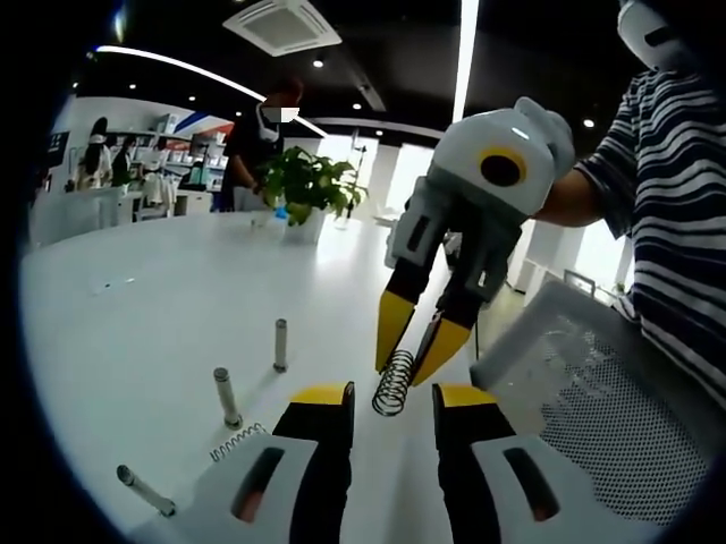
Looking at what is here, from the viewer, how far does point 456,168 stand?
0.124 m

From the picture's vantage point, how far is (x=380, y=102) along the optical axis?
2.748 metres

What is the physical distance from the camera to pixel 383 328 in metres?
0.136

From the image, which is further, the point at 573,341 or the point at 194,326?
the point at 194,326

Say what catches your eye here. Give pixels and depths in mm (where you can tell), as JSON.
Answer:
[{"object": "potted plant", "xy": [307, 183], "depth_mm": 674}, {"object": "ceiling air-conditioning cassette", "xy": [281, 25]}]

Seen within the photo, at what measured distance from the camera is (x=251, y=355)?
8.85 inches

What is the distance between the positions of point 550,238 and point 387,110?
348.0 centimetres

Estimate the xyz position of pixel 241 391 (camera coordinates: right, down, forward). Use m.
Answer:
(-0.128, 0.102, 0.173)

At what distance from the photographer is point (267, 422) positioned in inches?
6.07

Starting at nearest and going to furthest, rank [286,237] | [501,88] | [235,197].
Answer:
[286,237] → [235,197] → [501,88]

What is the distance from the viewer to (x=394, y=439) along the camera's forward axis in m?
0.173

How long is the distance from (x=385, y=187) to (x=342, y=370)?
12.555 ft

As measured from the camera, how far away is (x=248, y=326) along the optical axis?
0.271 meters

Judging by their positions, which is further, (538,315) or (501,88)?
(501,88)

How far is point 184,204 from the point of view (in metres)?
2.035

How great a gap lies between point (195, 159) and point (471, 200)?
13.699ft

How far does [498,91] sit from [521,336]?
3.183m

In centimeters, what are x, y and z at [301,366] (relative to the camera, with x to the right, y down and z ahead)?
(-8.6, 9.4, 23.5)
